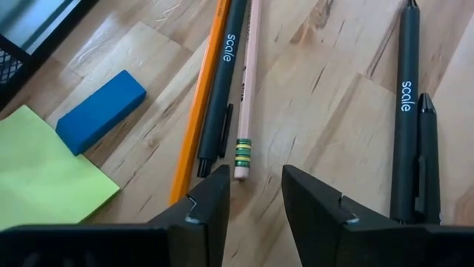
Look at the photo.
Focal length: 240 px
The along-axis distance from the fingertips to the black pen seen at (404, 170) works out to 8 millimeters.
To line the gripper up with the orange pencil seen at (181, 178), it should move 38 millimeters to the left and 5 millimeters down.
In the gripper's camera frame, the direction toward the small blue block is up.
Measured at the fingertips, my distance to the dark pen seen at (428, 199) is 81 millimeters.
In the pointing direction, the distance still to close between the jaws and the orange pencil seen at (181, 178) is 8 millimeters.
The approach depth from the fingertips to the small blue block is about 23 millimeters.
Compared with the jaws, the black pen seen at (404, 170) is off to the right.
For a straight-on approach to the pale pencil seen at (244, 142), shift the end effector 7 millimeters to the left and 10 millimeters up.
